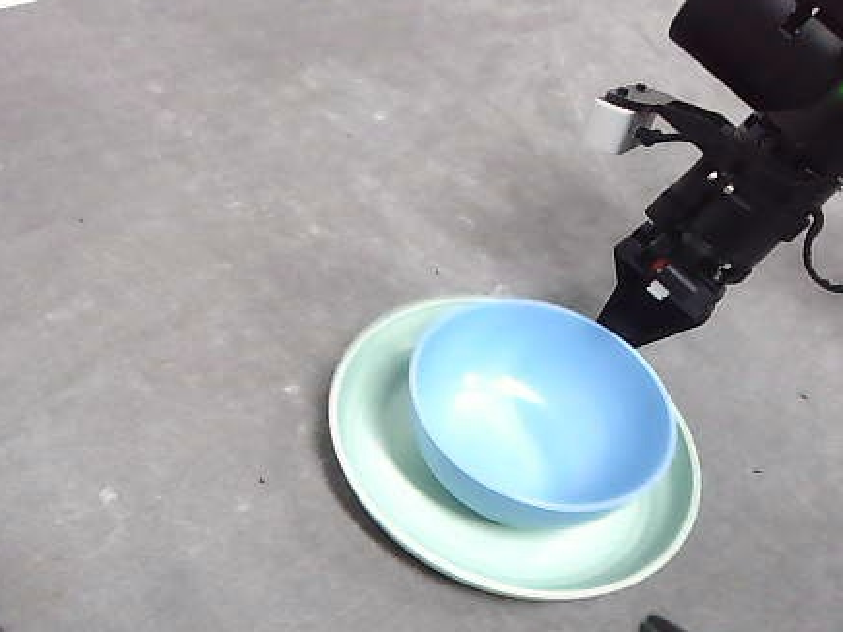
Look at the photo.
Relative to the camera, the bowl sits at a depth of 506mm.
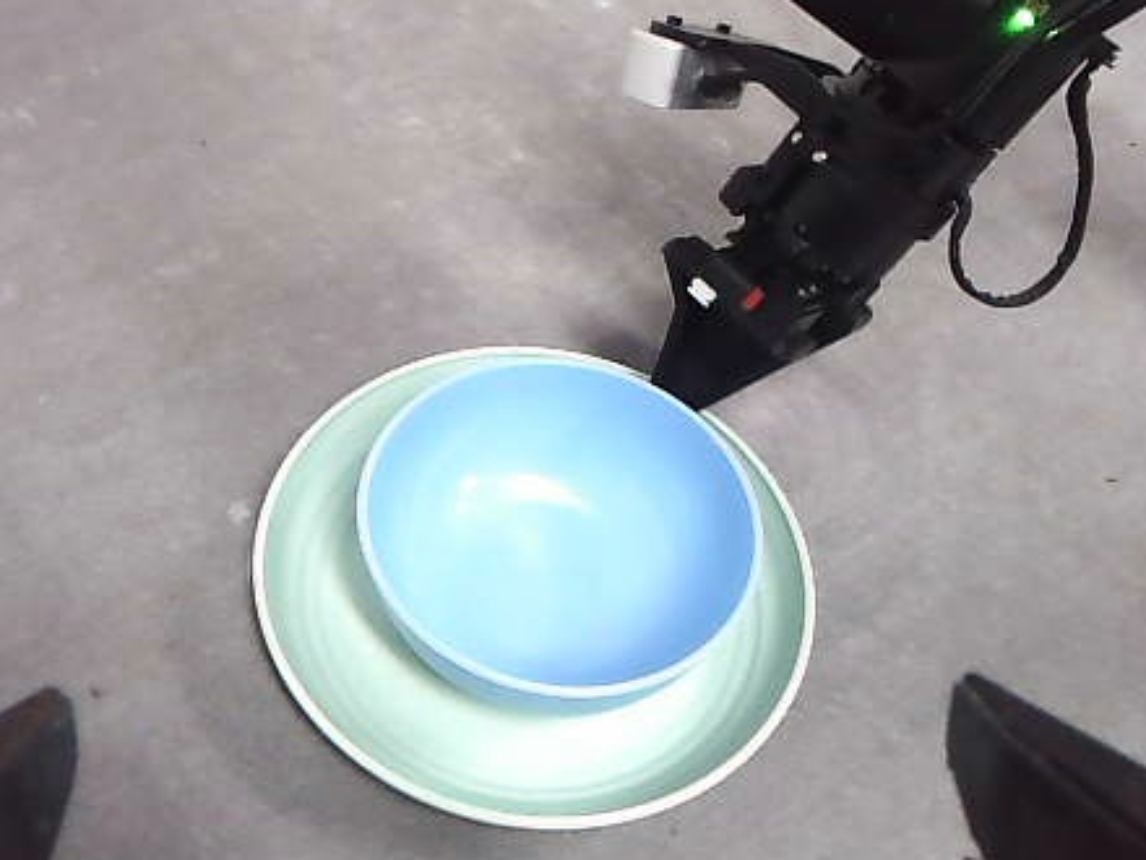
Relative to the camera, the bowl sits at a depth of 449mm.
